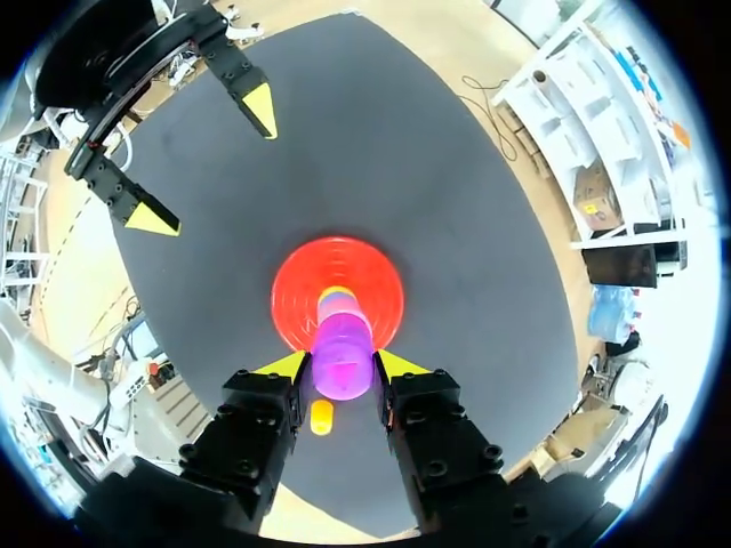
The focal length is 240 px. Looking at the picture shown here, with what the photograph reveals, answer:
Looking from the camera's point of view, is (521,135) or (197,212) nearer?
(197,212)

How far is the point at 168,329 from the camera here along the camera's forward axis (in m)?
0.30

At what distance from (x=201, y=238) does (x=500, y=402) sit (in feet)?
1.94

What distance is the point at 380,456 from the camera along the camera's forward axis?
0.33 meters

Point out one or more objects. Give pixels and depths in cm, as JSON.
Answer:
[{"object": "purple cylinder", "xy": [342, 354], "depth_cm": 9.4}]

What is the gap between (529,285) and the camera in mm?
345

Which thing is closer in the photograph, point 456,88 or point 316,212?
point 316,212

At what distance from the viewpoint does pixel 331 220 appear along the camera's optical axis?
31.8cm

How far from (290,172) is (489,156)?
1.078ft

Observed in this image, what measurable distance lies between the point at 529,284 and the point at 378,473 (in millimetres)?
444

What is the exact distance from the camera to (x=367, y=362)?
0.10m

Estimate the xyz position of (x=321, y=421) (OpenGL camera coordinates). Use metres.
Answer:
(-0.038, -0.201, -0.265)

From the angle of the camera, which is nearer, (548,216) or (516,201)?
(516,201)

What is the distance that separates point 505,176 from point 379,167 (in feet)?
0.75

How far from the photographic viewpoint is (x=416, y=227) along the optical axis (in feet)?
1.07

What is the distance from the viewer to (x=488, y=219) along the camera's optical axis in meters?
0.34

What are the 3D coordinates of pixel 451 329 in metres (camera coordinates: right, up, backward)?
(0.151, -0.094, -0.333)

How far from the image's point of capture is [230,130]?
30.4 cm
